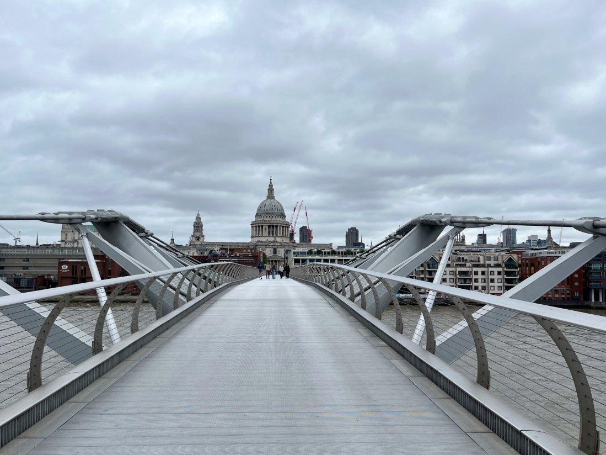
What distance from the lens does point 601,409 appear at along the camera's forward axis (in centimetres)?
1582

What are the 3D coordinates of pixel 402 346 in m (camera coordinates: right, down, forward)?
(1.27, 1.51, 7.12)

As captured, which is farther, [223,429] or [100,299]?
[100,299]

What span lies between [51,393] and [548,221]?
12726 millimetres

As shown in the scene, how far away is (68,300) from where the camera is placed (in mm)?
4868

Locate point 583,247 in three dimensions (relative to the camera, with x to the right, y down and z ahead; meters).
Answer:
(5.70, 0.40, 11.45)

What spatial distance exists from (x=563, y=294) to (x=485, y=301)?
5264cm

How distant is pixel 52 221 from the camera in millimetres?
16203

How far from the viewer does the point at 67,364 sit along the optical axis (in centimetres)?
1794

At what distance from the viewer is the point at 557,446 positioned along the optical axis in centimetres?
333

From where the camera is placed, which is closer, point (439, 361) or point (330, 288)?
point (439, 361)

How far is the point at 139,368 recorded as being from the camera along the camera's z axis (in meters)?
6.26

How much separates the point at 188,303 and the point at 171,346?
5.15 m

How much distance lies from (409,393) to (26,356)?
19549mm

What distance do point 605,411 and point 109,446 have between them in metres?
16.1

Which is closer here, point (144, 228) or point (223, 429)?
point (223, 429)

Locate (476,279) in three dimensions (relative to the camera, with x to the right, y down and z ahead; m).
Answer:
(19.76, 5.90, 64.03)

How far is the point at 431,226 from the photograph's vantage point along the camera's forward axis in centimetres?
2059

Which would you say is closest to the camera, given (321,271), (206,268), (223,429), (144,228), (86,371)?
(223,429)

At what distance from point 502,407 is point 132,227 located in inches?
722

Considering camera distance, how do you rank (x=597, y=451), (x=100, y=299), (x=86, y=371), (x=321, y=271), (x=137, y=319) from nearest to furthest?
(x=597, y=451) → (x=86, y=371) → (x=137, y=319) → (x=100, y=299) → (x=321, y=271)

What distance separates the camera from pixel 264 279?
44949 mm

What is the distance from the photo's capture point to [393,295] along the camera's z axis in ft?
24.2
